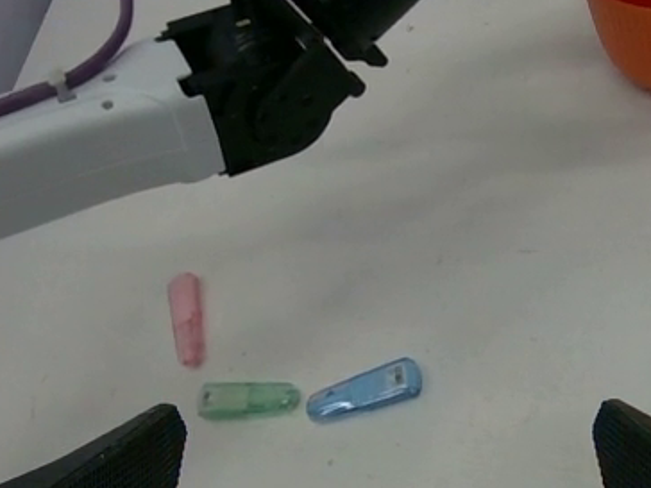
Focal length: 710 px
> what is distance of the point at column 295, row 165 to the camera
Approx. 619 millimetres
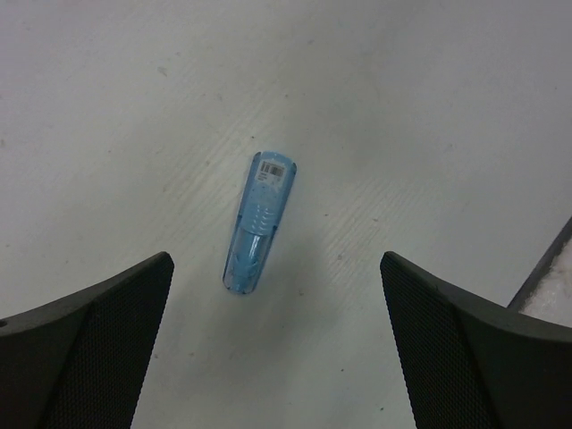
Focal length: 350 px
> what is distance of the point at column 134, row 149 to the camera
Approx. 209 millimetres
